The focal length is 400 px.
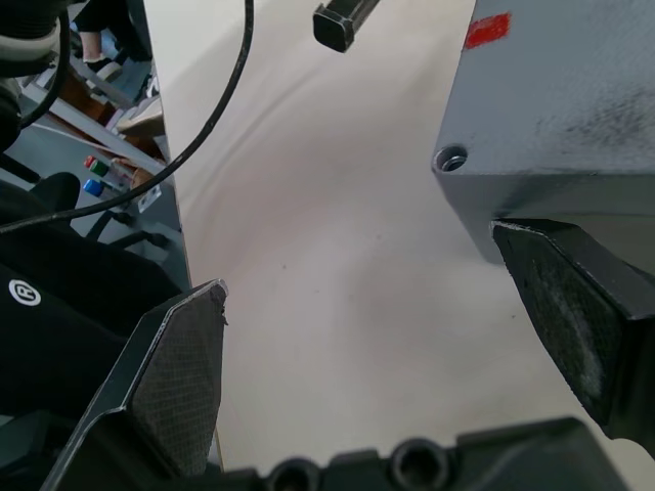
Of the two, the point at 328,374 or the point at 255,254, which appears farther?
the point at 255,254

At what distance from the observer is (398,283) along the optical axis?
5.49 inches

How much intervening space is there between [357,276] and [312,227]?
0.03m

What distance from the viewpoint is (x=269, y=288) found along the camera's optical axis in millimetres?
163

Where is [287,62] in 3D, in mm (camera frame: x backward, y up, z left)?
(-241, 109, 27)

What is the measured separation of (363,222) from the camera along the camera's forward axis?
0.522 ft

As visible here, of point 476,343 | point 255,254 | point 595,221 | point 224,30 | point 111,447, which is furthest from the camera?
point 224,30

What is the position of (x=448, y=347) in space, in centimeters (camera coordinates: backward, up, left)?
(-12.2, -3.1, -3.5)

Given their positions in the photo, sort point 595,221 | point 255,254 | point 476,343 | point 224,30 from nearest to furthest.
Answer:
point 595,221 → point 476,343 → point 255,254 → point 224,30

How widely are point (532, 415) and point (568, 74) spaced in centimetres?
8.4

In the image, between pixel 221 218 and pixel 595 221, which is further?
pixel 221 218

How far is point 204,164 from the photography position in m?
0.23

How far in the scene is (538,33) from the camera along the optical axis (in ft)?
0.30

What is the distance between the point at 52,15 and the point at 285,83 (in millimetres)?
122

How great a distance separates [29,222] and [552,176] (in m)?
0.34

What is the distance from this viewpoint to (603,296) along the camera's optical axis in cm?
6.3

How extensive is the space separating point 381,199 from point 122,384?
118 mm

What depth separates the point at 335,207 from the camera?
0.17 m

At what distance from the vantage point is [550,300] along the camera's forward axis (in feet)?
0.26

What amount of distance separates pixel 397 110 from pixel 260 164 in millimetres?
73

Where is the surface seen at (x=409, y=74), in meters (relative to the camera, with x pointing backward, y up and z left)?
(-0.192, 0.081, -0.037)

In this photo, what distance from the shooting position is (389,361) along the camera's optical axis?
0.419 feet

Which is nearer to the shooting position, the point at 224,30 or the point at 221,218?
the point at 221,218
